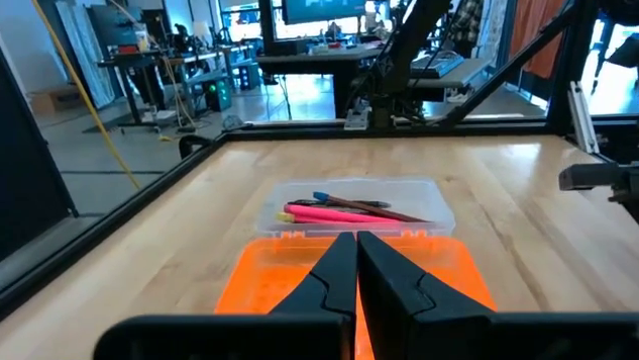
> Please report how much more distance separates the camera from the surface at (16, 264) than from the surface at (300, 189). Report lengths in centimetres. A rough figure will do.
127 centimetres
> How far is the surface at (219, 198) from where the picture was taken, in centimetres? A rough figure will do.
51 centimetres
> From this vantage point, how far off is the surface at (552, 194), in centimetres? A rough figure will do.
44 centimetres
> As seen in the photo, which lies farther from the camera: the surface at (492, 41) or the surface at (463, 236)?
the surface at (492, 41)
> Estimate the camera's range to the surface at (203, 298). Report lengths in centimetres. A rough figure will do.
31 centimetres
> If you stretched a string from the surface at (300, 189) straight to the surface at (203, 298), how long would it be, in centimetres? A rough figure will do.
21 centimetres
